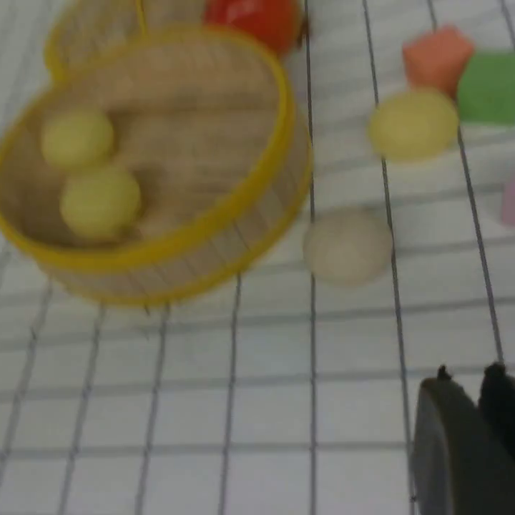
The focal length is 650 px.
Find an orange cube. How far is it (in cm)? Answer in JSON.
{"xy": [440, 51], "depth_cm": 42.2}
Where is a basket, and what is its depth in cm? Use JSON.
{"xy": [188, 88], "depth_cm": 49.2}
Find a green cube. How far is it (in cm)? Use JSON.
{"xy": [493, 86], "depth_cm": 38.9}
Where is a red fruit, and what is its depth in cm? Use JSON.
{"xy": [277, 26], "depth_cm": 48.3}
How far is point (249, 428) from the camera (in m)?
0.364
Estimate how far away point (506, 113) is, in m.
0.395
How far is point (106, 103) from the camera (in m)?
0.518
